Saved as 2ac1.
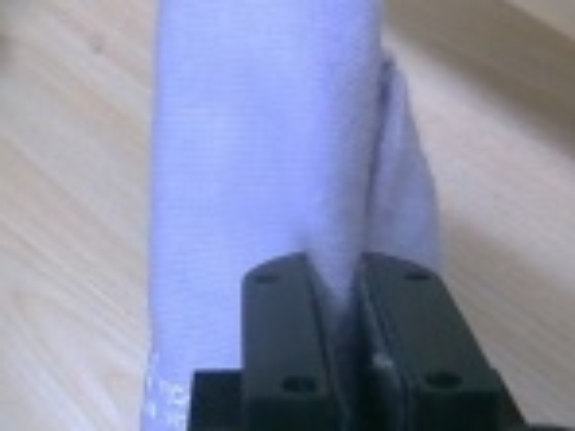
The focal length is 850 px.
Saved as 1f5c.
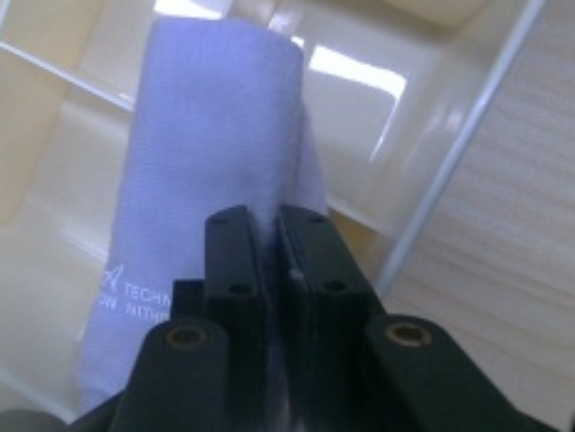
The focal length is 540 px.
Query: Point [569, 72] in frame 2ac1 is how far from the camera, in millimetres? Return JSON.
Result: {"value_mm": 195}
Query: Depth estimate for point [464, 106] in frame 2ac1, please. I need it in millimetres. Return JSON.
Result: {"value_mm": 205}
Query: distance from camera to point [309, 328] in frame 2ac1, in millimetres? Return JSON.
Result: {"value_mm": 84}
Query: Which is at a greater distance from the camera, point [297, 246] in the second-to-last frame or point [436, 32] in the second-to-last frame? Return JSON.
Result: {"value": "point [436, 32] in the second-to-last frame"}
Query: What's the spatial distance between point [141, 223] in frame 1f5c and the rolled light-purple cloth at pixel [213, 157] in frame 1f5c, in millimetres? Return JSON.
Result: {"value_mm": 19}
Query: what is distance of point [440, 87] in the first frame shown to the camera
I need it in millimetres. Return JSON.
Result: {"value_mm": 208}
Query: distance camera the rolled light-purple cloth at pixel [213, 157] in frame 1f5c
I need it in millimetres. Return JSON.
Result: {"value_mm": 100}
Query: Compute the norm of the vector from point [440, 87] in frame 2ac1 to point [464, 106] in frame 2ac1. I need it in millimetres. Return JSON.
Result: {"value_mm": 8}
